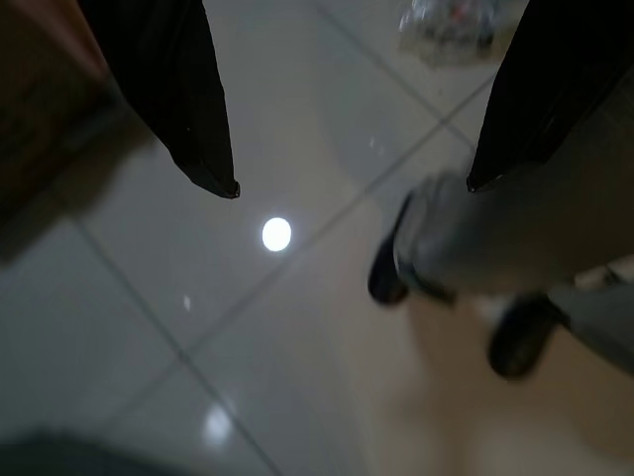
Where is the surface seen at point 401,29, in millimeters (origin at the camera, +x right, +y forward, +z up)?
(142, 657, 363)

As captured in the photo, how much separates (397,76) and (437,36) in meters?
0.09

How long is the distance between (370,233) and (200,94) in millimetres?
557

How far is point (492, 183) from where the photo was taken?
4.10 inches

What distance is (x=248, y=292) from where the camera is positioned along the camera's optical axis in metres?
0.61

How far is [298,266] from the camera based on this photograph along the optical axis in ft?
2.02

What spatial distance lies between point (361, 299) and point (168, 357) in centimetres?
30.7

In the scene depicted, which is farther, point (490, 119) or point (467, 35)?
point (467, 35)

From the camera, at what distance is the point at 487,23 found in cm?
63.4

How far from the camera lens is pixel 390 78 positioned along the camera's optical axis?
25.37 inches

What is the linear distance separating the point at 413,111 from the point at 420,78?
0.06 metres

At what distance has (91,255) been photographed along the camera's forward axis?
0.65m

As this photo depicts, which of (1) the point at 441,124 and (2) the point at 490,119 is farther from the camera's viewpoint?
(1) the point at 441,124

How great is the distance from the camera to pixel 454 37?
63.8 cm

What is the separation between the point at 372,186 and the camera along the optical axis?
0.63m

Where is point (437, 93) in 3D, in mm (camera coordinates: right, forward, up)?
(196, 640, 247)

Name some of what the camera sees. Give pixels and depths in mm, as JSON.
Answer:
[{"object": "glossy tiled floor", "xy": [199, 326], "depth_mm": 602}]
